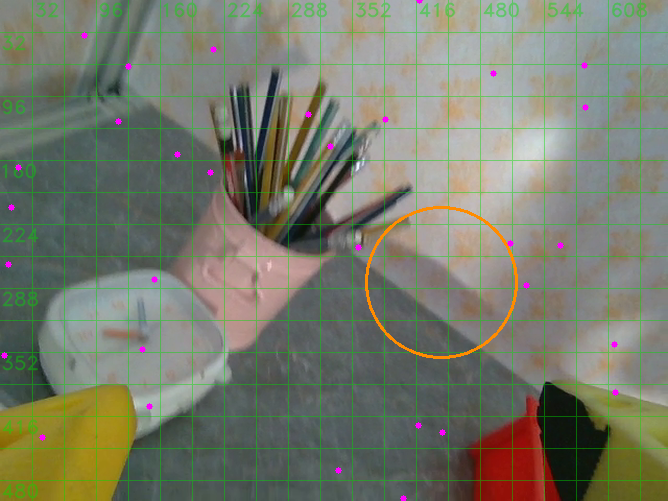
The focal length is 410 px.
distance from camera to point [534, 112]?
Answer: 45 cm
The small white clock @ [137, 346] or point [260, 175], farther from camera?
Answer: point [260, 175]
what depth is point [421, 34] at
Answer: 44 cm
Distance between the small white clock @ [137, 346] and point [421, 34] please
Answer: 41 cm
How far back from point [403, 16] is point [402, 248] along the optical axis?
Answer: 13 cm
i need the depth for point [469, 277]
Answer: 57 cm
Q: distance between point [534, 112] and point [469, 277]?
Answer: 23 cm
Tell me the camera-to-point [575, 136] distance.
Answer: 46 cm
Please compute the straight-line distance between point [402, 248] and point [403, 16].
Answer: 28 cm
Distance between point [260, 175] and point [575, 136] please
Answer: 37 cm
